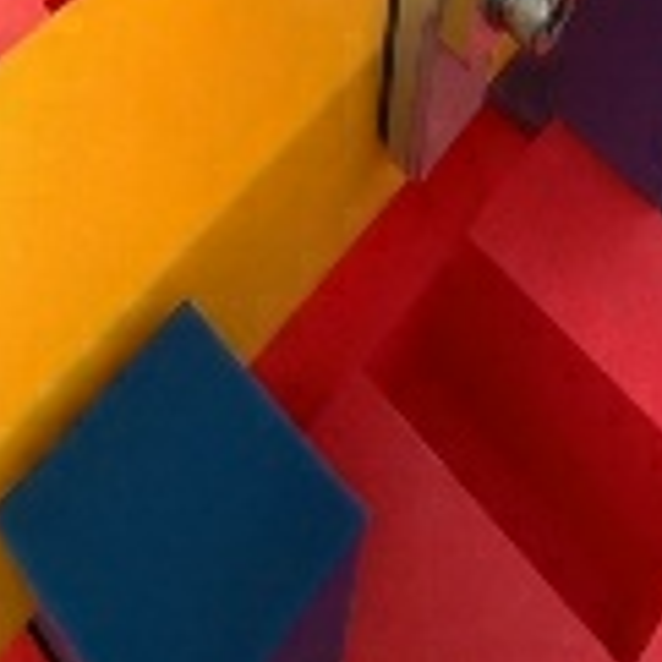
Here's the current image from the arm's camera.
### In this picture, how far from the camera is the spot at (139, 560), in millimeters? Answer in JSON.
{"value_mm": 96}

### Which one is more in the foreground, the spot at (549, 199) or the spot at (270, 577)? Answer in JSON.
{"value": "spot at (270, 577)"}

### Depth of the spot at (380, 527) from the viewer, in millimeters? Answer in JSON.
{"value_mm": 156}

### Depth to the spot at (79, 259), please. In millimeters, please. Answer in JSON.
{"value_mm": 102}

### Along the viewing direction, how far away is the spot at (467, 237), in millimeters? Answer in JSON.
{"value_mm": 182}

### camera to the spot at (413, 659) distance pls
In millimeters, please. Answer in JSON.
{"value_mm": 149}

